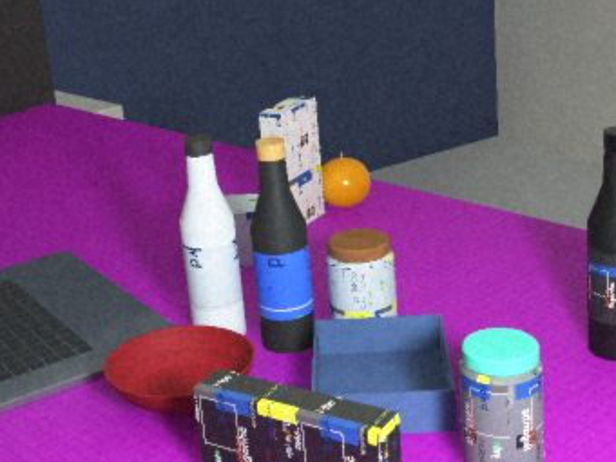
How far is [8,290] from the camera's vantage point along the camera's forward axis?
1.443 m

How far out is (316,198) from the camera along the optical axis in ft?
5.328

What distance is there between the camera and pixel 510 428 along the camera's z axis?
980 mm

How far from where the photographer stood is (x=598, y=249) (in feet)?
3.812

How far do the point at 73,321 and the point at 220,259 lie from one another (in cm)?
21.3

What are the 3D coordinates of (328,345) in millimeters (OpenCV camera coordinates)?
(21, 121, 1241)

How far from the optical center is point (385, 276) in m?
1.242

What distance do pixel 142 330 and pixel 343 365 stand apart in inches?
9.56

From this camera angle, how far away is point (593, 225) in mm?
1161

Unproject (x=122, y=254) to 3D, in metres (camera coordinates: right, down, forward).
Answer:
(-0.253, 0.032, 1.563)

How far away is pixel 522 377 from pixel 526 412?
1.22 inches

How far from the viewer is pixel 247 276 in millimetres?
1462

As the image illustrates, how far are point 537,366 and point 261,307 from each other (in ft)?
1.183

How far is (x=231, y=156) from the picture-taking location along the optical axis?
76.19 inches

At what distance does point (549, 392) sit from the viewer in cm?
114.8

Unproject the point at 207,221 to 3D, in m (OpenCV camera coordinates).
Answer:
(-0.108, -0.010, 1.242)
